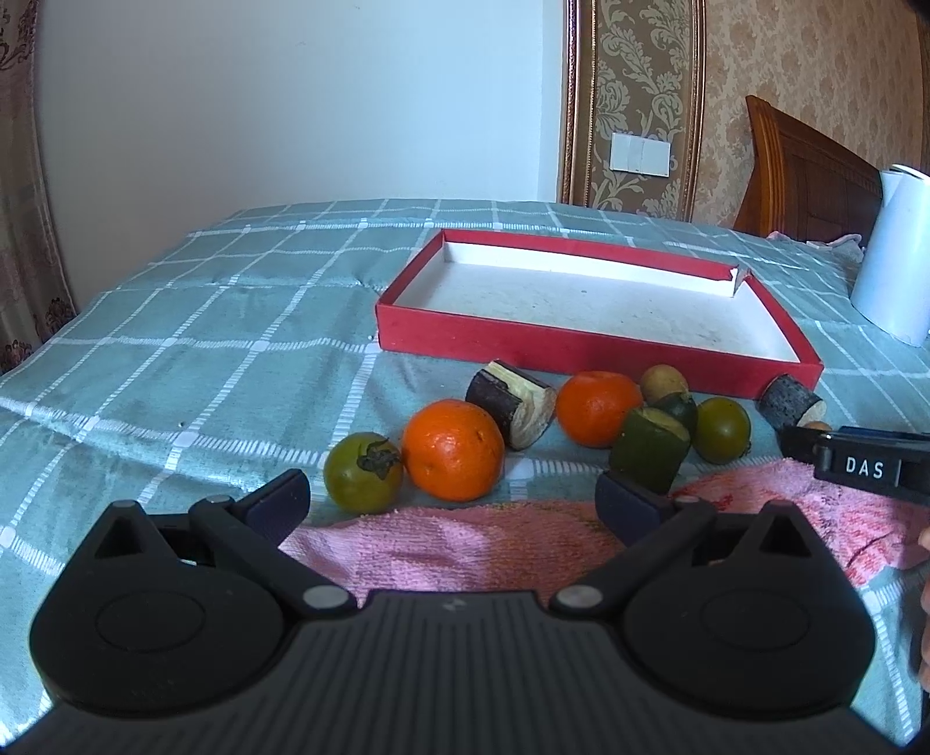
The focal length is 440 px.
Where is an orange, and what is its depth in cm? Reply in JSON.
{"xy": [450, 444], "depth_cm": 16.3}
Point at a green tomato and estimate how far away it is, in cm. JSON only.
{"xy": [363, 473], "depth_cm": 15.9}
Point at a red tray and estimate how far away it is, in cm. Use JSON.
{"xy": [530, 302], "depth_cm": 34.3}
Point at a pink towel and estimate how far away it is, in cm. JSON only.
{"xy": [505, 546], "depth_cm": 14.0}
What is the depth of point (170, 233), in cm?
80.4
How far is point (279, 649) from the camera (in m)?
0.05
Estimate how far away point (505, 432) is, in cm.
19.8
